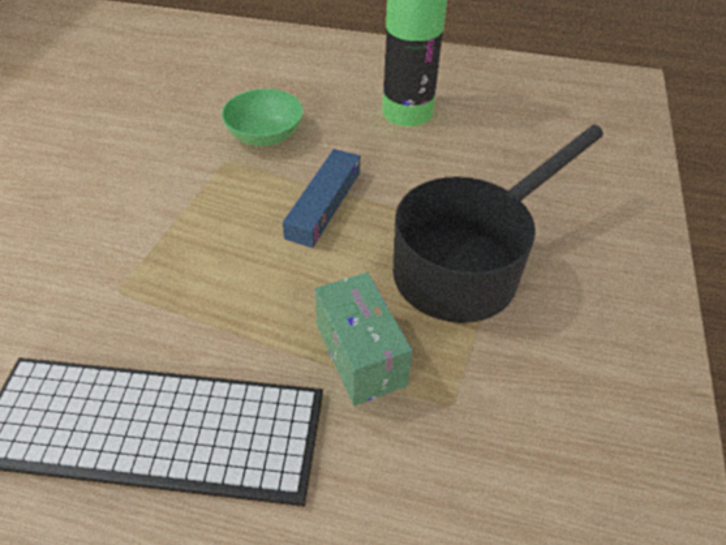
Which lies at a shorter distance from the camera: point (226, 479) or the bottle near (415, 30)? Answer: Point (226, 479)
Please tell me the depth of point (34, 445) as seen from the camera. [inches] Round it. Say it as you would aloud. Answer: Twenty-six inches
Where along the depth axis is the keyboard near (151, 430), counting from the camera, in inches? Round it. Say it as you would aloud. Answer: Twenty-seven inches
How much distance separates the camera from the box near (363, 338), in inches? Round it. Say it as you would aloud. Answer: Twenty-seven inches
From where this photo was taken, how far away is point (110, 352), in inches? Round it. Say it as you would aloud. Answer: Thirty inches
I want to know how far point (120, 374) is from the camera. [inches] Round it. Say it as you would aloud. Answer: Twenty-eight inches
